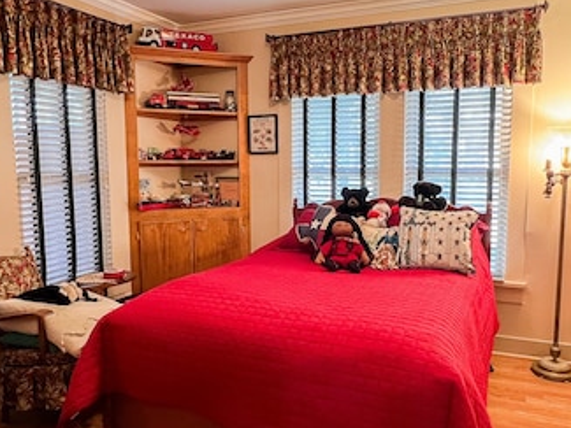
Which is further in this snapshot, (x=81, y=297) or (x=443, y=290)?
(x=81, y=297)

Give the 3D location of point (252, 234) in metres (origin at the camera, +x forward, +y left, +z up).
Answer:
(4.43, 0.29, -0.18)

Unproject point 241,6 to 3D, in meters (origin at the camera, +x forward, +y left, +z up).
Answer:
(3.95, 0.33, 1.62)

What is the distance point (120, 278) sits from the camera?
3551 millimetres

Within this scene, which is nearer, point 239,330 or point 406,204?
point 239,330

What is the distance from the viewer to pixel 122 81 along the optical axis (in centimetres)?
391

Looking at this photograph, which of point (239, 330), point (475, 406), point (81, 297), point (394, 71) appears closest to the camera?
point (475, 406)

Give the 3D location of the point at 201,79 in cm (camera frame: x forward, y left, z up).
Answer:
(453, 74, 120)

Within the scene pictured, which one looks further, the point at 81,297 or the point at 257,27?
the point at 257,27

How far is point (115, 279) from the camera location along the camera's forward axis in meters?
3.53

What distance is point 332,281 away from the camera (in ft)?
8.51

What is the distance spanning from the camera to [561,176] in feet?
10.6

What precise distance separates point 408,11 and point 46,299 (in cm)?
312

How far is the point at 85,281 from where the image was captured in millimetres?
3462

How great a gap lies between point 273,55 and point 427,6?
127 cm

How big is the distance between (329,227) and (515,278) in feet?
4.99

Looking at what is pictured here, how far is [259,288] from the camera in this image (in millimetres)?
2401

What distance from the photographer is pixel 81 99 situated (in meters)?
3.70

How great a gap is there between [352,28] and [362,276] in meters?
2.10

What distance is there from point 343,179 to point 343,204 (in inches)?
24.8

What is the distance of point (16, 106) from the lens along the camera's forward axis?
325 cm

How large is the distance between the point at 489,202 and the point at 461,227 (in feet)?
2.78

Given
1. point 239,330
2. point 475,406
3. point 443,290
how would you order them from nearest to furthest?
point 475,406
point 239,330
point 443,290
